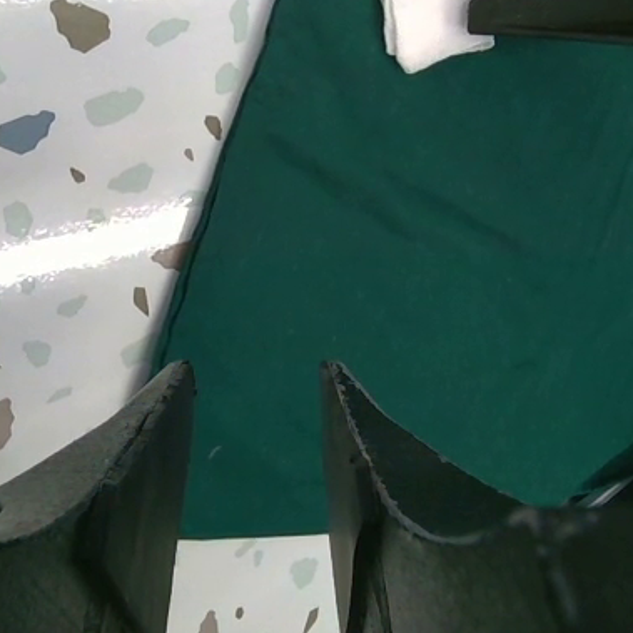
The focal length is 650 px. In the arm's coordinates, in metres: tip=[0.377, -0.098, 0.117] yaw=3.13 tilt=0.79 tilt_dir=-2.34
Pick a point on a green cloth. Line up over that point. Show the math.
Green cloth: at (513, 231)
Where the gripper would land: (97, 257)
Offset right in the picture ≈ 0.240 m
Offset up in the picture ≈ -0.024 m, after correcting for the viewing angle (in raw pixels, the point is above the landing spot)
Picture right, in the arm's axes = (cos(yaw), sin(yaw)) = (cos(3.13), sin(3.13)) = (-1.000, 0.012)
Picture up, in the arm's axes = (-sin(yaw), cos(yaw)) = (-0.012, -1.000)
Move = offset right × picture right + offset up × picture up = 0.240 × (-1.000, 0.012) + (-0.024) × (-0.012, -1.000) = (-0.240, 0.027) m
New position = tip + move = (0.377, -0.098) + (-0.240, 0.027) = (0.137, -0.071) m
Length of the move = √((-0.240)² + 0.027²) = 0.242 m
Lined up before the move (within 0.02 m)? 0.242 ≥ 0.02, so no
